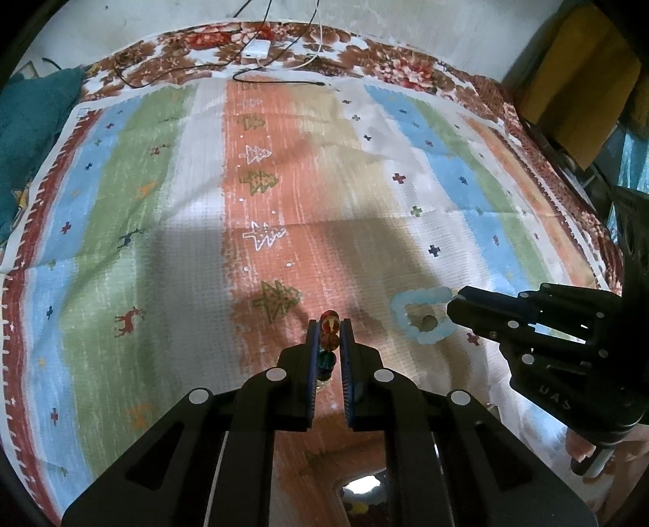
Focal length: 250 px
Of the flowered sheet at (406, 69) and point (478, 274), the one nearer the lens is point (478, 274).
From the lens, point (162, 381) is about 6.1 in away.
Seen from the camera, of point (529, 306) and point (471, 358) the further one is point (471, 358).
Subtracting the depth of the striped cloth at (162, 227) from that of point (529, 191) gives 11.7 in.
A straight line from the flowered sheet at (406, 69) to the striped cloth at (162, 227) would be 32.9 in long.
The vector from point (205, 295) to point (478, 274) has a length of 12.5 in.
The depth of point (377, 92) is 19.0 in.
